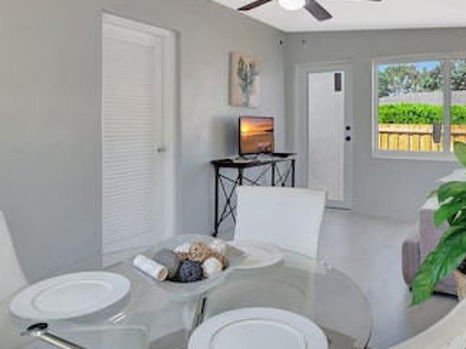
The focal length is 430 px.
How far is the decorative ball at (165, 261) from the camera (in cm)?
153.0
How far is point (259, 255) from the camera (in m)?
1.854
